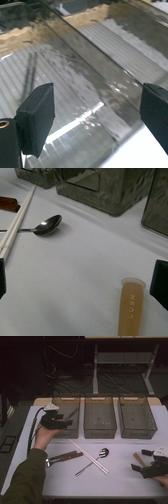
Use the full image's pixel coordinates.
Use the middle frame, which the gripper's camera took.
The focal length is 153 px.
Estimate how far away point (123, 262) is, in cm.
16.9
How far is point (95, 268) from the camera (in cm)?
16.9
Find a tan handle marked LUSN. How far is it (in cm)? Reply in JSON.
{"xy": [130, 307], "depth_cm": 12.1}
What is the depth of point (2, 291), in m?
0.084
